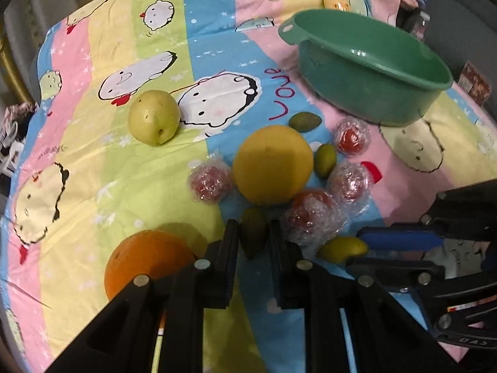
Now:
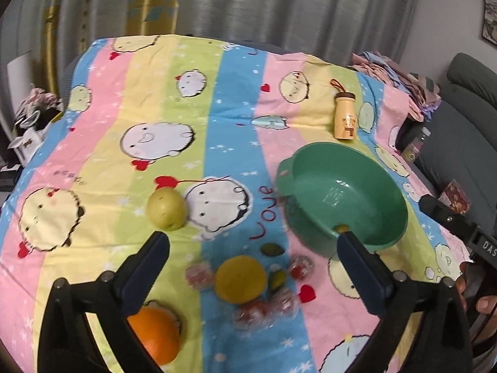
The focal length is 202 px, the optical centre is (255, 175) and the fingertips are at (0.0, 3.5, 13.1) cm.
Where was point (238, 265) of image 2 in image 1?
[263, 136]
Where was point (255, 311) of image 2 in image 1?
[312, 203]
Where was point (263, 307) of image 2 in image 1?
[322, 195]
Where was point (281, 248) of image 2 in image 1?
[315, 116]
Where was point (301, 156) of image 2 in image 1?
[301, 16]
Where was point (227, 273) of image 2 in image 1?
[250, 152]
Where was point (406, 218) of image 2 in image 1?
[445, 68]
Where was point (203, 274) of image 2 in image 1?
[215, 171]
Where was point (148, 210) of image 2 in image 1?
[130, 127]
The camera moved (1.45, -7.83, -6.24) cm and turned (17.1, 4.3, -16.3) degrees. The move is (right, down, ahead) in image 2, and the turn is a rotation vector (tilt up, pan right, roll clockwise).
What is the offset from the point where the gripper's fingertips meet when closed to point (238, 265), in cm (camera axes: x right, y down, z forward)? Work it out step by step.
Match in image 1: (263, 136)
Lens distortion: too large to triangulate
Depth ≈ 19.3 cm
Right of the camera ≈ -1.8 cm
Down from the camera ≈ 9.2 cm
Offset = (right, down, depth) - fingertips = (-1.8, 9.2, 19.3) - (0.0, 3.5, 13.1) = (-1.8, 5.7, 6.2) cm
If I closed now, would that point be between the fingertips? no
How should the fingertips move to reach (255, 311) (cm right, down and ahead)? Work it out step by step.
Match in image 1: (312, 203)
Lens distortion: too large to triangulate
Depth ≈ 16.2 cm
Right of the camera ≈ -0.1 cm
Down from the camera ≈ 13.0 cm
Offset = (right, down, depth) - fingertips = (-0.1, 13.0, 16.2) - (0.0, 3.5, 13.1) = (-0.1, 9.5, 3.1) cm
If I closed now, would that point be between the fingertips? no
